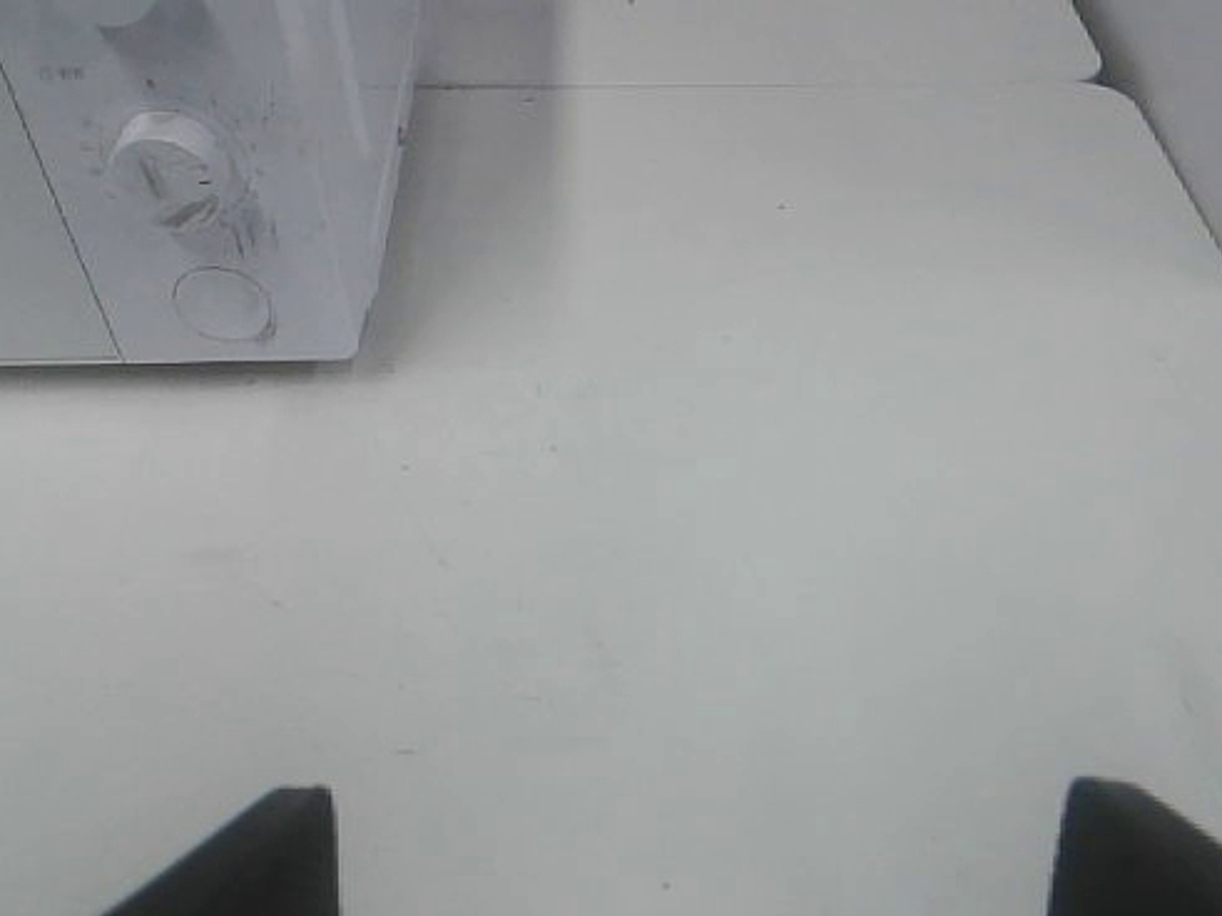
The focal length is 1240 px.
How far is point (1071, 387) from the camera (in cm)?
53.6
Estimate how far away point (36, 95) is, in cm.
42.0
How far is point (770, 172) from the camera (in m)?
0.641
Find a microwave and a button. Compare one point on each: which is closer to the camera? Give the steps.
Microwave: at (145, 180), depth ≈ 42.7 cm
Button: at (225, 304), depth ≈ 48.7 cm
Comparison: 42.7 < 48.7
Closer: microwave
